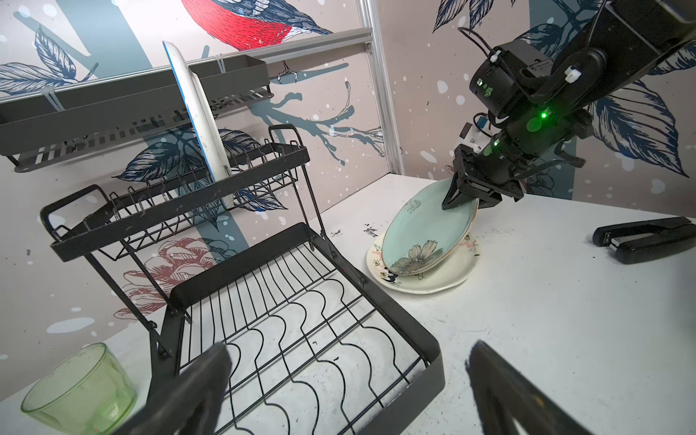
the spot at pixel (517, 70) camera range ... 0.282 m
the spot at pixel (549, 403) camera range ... 0.064 m
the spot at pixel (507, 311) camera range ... 0.325 m
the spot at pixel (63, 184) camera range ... 0.466 m
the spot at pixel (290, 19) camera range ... 0.636 m
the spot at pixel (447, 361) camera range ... 0.291 m
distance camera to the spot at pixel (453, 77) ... 0.613 m
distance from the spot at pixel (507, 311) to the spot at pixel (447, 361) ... 0.109 m
